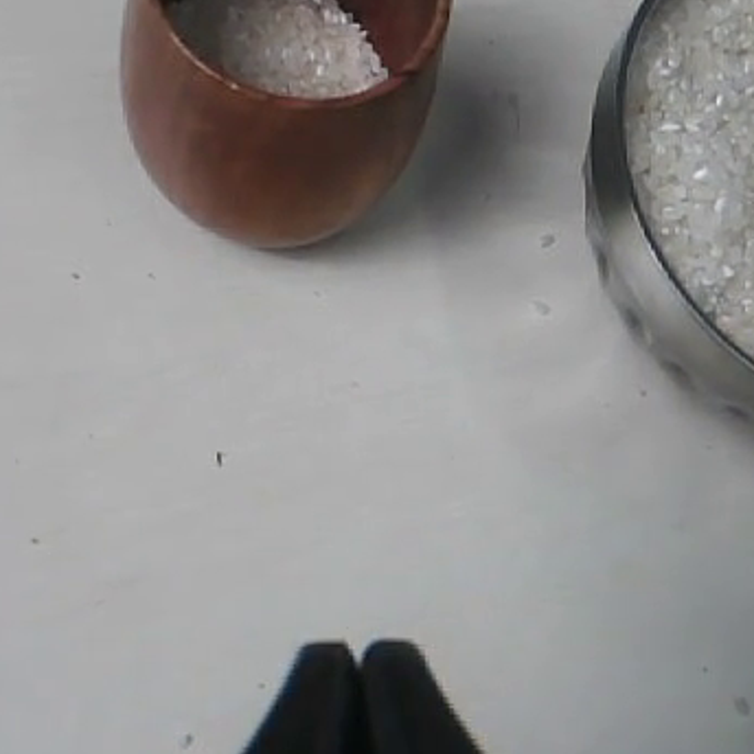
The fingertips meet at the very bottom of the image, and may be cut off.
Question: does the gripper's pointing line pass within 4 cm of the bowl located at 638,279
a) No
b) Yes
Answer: a

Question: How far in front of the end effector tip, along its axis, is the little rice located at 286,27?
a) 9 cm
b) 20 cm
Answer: b

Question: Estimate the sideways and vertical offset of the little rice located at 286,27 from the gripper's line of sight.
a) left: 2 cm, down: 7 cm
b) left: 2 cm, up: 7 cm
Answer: b

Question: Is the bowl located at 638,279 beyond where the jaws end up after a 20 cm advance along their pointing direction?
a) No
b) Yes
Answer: a

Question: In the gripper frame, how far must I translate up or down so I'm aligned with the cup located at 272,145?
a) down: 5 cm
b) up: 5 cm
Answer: b

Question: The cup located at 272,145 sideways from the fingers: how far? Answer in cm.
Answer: left: 2 cm

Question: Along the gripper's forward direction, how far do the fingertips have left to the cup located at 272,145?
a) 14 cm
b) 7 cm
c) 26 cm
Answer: a

